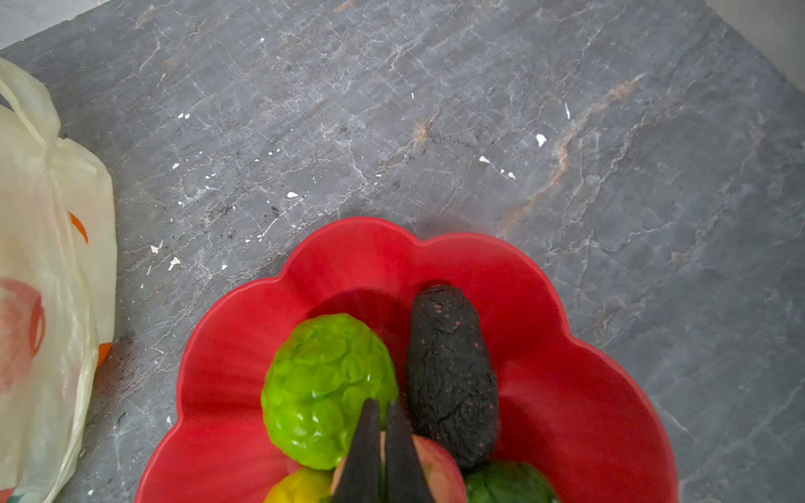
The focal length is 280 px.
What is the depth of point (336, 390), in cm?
13.3
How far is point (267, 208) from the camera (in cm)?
24.1
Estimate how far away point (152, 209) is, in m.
0.255
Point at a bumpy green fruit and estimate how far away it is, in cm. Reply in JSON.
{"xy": [331, 369], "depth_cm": 13.8}
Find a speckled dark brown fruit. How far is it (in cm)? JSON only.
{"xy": [451, 374], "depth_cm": 13.9}
